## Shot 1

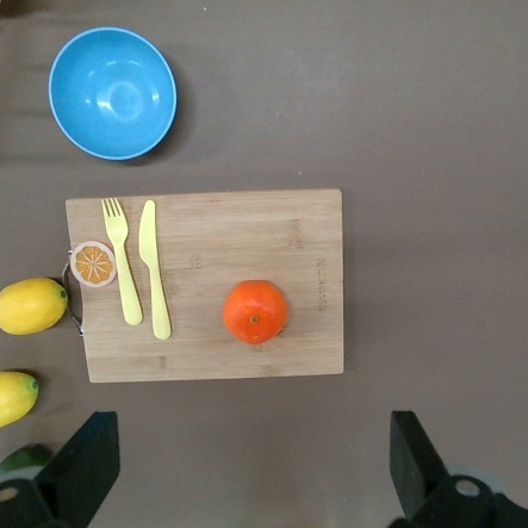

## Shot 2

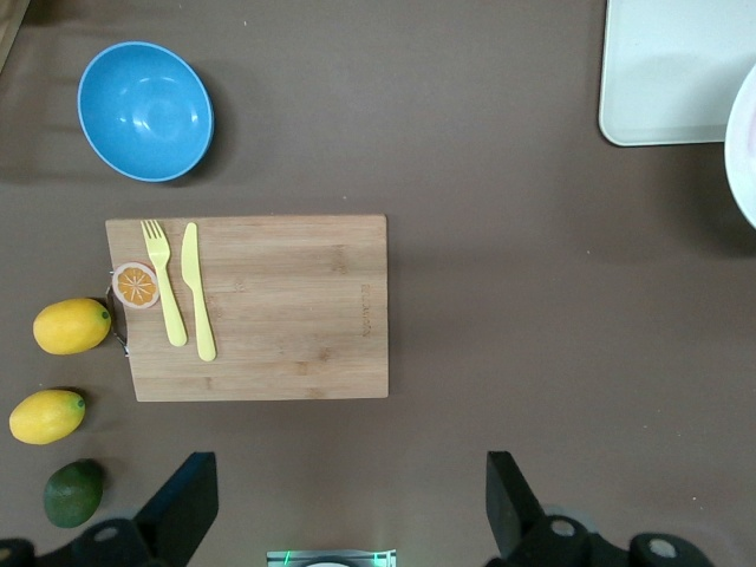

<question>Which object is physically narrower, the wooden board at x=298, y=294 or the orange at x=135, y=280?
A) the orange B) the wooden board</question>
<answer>A)</answer>
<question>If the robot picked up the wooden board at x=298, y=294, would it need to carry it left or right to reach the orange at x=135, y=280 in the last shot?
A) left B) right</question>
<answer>A)</answer>
